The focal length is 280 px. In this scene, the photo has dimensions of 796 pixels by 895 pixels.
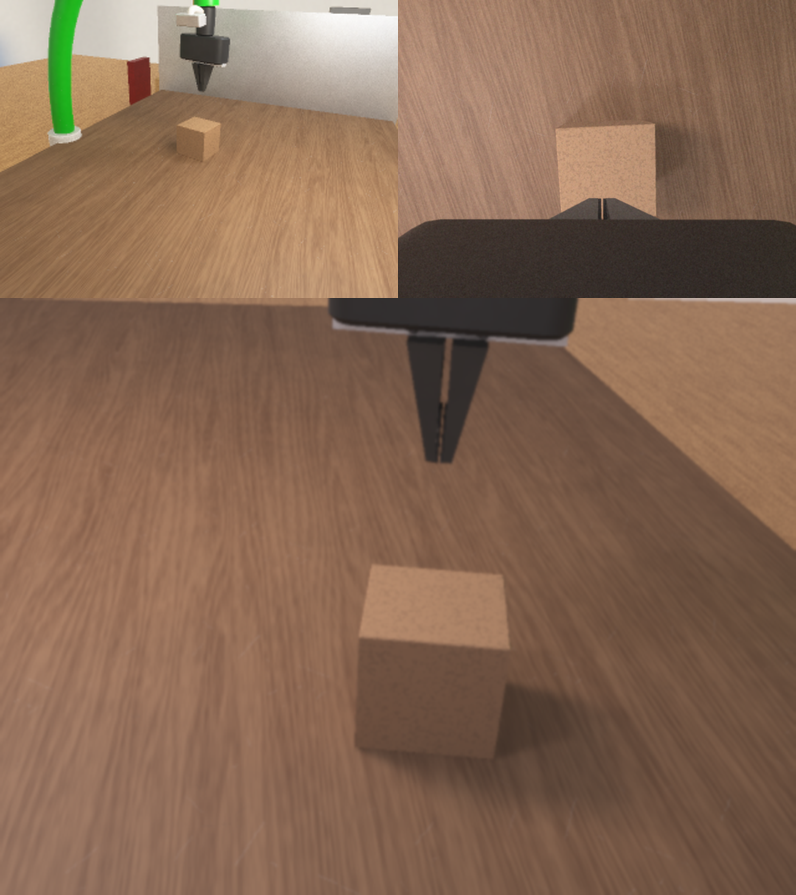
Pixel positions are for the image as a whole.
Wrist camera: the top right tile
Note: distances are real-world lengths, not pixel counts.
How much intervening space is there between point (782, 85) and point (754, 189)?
0.121 metres

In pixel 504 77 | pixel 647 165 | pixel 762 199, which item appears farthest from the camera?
pixel 762 199

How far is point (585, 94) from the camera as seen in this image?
0.320m

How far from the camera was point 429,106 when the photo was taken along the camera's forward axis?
32.1 cm

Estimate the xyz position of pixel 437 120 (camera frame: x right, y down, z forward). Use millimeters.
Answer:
(-183, -33, 324)

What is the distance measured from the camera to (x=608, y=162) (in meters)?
0.247

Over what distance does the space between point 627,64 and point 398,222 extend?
13.07 inches

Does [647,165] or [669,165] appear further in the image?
[669,165]

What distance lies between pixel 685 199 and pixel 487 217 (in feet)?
0.782

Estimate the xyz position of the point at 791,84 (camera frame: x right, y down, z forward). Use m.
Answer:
(0.216, -0.072, 0.319)

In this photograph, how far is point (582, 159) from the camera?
247mm

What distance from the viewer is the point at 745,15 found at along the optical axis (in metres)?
0.308

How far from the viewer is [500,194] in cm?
33.7

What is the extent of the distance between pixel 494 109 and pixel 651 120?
0.180 m

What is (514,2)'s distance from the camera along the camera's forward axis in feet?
1.000

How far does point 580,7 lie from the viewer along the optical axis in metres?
0.306
